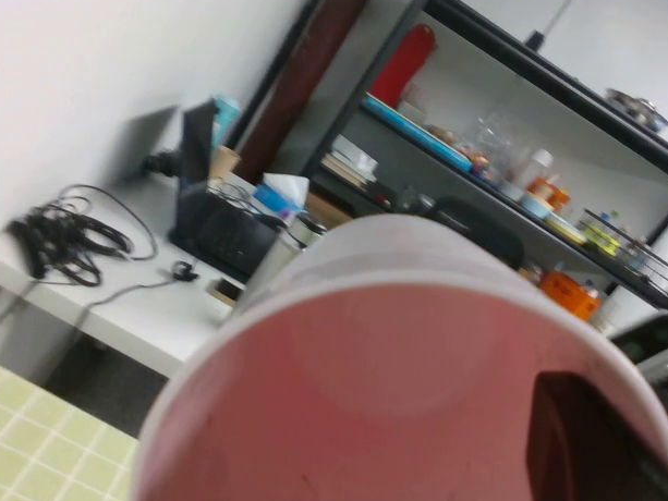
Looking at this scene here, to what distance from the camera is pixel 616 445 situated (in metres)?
0.085

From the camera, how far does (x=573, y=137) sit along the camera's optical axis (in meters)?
2.149

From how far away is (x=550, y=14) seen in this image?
2.033 m

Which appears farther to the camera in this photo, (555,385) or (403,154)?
(403,154)

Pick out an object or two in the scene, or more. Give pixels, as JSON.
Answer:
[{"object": "pale pink cup", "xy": [369, 365]}]

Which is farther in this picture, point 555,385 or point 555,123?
point 555,123

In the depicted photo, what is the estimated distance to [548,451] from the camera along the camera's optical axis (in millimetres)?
106

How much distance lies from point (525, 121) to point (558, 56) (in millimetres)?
218

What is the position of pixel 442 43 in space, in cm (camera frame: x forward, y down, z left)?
(209.4, -65.4, -34.3)

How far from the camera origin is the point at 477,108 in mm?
2152

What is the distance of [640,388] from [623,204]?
7.531 ft

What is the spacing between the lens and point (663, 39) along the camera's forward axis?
2021mm

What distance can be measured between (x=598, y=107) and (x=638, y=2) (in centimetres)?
32.8

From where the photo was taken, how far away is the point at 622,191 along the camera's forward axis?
2182 mm

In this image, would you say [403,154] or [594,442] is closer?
[594,442]

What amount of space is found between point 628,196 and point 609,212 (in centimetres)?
7.6

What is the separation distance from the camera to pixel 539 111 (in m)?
2.138

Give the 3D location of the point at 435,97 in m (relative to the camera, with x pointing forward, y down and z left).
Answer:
(2.148, -0.496, -0.328)
